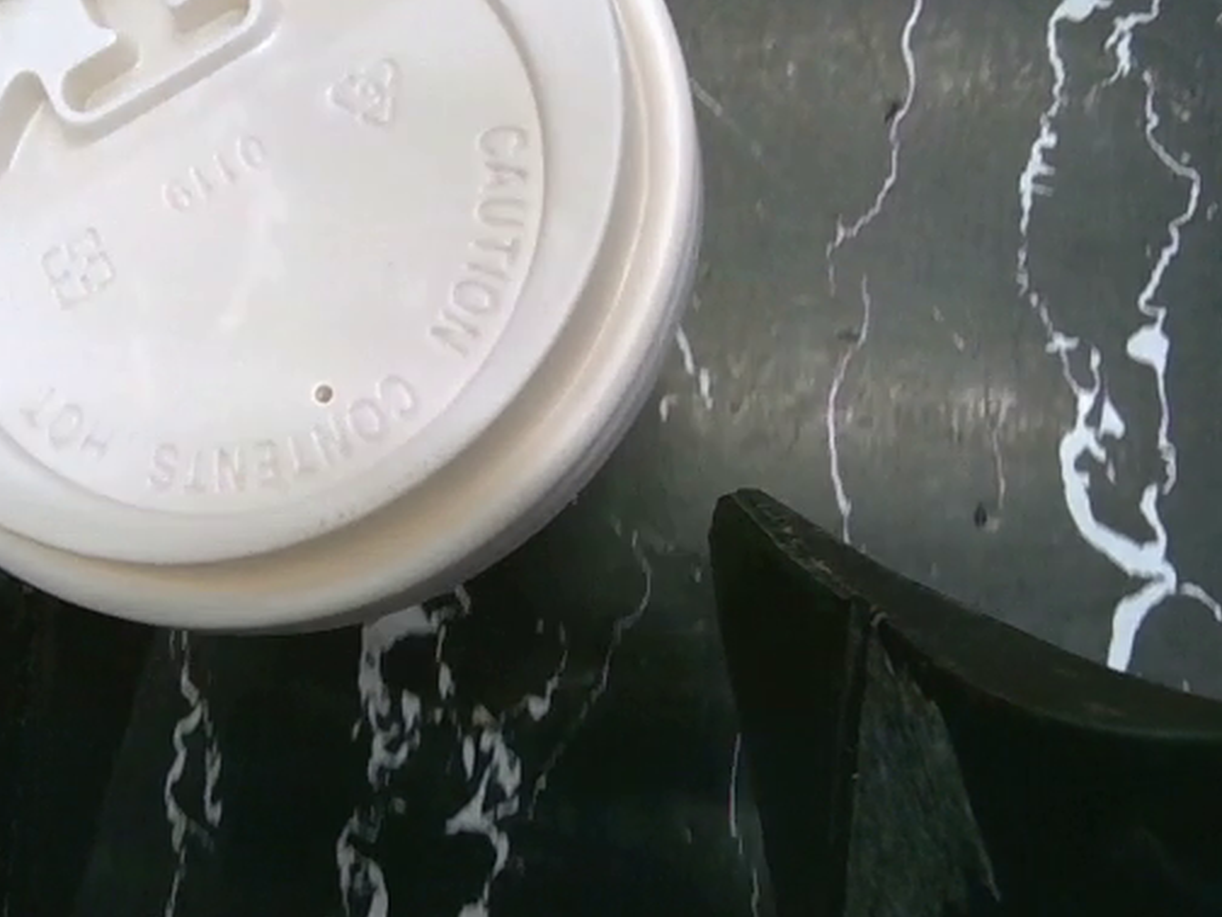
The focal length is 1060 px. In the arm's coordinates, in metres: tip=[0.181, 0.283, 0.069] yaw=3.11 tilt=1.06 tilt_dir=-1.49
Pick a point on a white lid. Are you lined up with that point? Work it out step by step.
White lid: at (202, 122)
Spot straight below the gripper: (431, 513)
Error right in the picture ~ -0.008 m
Error up in the picture ~ 0.033 m
Picture right, in the arm's axes = (cos(yaw), sin(yaw)) = (cos(3.11), sin(3.11)) = (-1.000, 0.032)
Picture up, in the arm's axes = (-sin(yaw), cos(yaw)) = (-0.032, -1.000)
Move = error right * picture right + error up * picture up = -0.008 * (-1.000, 0.032) + 0.033 * (-0.032, -1.000) = (0.007, -0.033) m
Goal = tip + move = (0.181, 0.283) + (0.007, -0.033) = (0.188, 0.250) m
Length of the move = sqrt(0.007**2 + (-0.033)**2) = 0.034 m
Lined up (within 0.02 m)? 0.034 >= 0.02, so no
